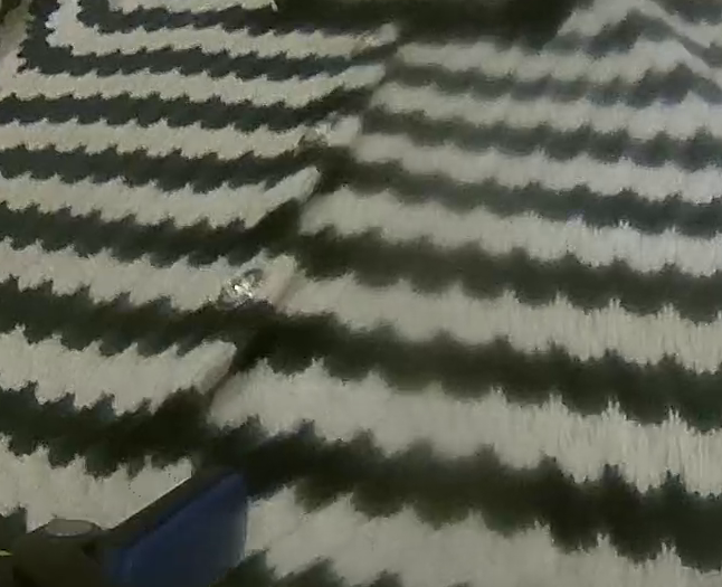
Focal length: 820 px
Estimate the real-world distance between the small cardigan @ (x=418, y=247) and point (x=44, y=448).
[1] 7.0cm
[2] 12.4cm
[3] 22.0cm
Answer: 2
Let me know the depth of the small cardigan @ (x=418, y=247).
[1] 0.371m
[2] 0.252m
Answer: 2
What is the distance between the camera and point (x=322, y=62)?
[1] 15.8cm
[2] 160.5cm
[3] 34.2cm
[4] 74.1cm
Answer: 3
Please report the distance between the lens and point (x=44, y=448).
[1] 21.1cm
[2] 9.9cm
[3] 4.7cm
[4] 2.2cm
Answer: 1
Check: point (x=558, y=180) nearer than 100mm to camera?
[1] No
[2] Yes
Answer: 1
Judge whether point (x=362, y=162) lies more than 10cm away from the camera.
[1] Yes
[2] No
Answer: 1
